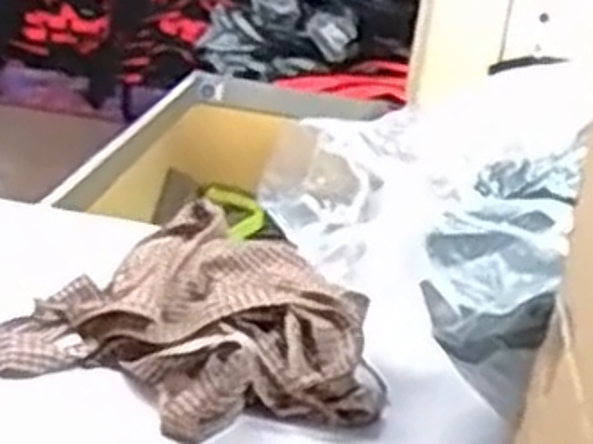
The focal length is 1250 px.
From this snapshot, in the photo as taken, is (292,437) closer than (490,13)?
Yes

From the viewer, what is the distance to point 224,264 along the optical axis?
3.705 ft

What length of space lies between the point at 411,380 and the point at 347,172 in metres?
0.25

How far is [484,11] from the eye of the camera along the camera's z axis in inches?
73.15

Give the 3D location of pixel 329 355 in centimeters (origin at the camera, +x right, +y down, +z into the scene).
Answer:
(2.8, 11.5, 107.6)

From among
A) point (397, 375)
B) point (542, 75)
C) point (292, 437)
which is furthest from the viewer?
point (542, 75)

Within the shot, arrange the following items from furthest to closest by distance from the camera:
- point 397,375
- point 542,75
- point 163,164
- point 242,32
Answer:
point 242,32
point 163,164
point 542,75
point 397,375

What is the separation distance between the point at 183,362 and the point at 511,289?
278 millimetres

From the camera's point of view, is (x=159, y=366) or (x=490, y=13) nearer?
(x=159, y=366)

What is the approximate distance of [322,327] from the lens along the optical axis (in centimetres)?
108.1

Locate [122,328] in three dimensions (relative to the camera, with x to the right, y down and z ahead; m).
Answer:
(-0.151, 0.093, 1.078)

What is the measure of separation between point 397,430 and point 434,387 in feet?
0.31

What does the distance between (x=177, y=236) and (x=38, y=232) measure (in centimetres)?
33.4

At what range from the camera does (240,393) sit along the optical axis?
101.6 cm

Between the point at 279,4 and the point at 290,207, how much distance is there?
65.20 inches

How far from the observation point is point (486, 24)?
185.5 cm

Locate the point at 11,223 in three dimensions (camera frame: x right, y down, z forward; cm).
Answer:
(-34.1, 0.2, 148.2)

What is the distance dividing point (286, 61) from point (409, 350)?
1476 millimetres

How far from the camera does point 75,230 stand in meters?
1.52

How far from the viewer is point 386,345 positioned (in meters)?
1.12

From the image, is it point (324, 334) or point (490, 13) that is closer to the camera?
point (324, 334)

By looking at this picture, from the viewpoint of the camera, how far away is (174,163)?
7.519 ft

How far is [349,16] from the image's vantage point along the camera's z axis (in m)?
2.47
